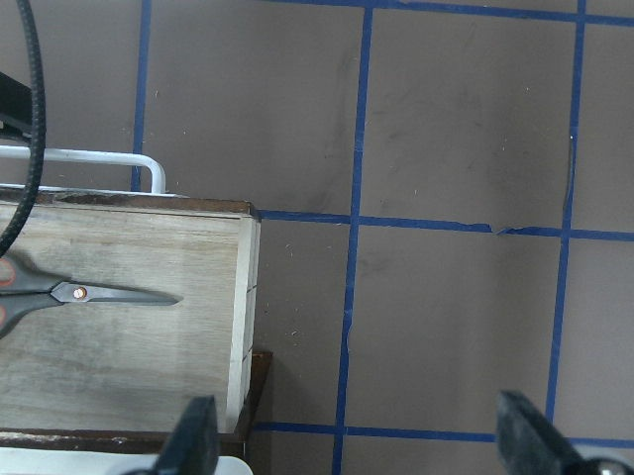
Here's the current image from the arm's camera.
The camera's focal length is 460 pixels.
Work out whether the spot at column 106, row 221 or the spot at column 430, row 447 is the more distant one.
The spot at column 430, row 447, by depth.
Report the point-to-point distance between the spot at column 481, row 296 and the spot at column 62, row 449.
Somewhere around 41.8 cm.
Give me the direct distance from the spot at column 81, row 250 to the spot at column 128, row 445.
Around 17.1 cm, point to point.
Tell me the distance from the viewpoint to the spot at column 81, row 250.
About 39.2 cm.
